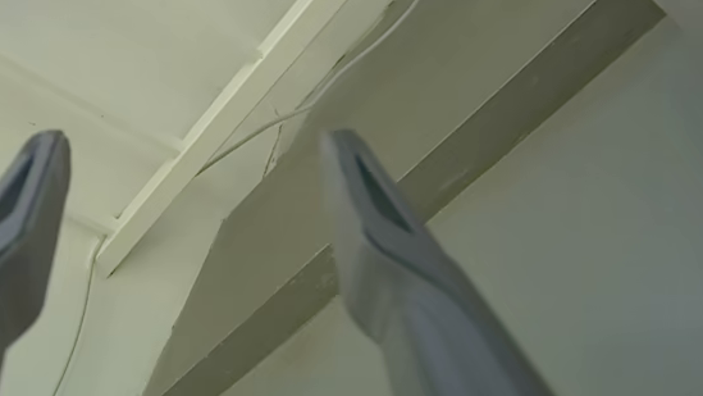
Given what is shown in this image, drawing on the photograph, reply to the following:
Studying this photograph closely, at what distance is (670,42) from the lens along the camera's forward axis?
27.75 inches

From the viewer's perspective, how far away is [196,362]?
0.989 meters

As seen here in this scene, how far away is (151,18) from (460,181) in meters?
0.495

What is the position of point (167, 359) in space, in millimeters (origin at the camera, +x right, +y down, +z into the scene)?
(-303, 273, 1060)

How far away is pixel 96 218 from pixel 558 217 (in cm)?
64.6

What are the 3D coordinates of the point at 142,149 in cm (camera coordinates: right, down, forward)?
(-34.6, -7.5, 103.3)

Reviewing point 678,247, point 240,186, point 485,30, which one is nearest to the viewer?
point 678,247

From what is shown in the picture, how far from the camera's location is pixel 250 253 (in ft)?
3.318

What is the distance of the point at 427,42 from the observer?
900 mm

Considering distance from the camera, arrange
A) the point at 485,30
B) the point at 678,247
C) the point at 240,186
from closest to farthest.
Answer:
the point at 678,247, the point at 485,30, the point at 240,186

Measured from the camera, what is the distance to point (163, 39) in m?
0.943

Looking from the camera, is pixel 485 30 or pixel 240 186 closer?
pixel 485 30

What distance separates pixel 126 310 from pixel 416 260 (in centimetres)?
104.7

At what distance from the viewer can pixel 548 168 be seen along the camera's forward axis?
755mm

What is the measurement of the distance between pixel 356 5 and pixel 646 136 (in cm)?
49.4

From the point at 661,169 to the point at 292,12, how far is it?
0.416 metres

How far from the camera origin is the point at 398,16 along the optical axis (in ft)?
3.230

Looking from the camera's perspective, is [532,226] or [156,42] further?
[156,42]

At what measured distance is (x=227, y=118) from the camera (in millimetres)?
862

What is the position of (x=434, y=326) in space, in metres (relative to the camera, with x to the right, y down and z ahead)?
(0.009, 0.014, 0.080)

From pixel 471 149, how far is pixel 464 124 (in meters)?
0.035

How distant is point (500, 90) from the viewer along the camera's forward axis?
750 mm

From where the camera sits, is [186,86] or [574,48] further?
[186,86]
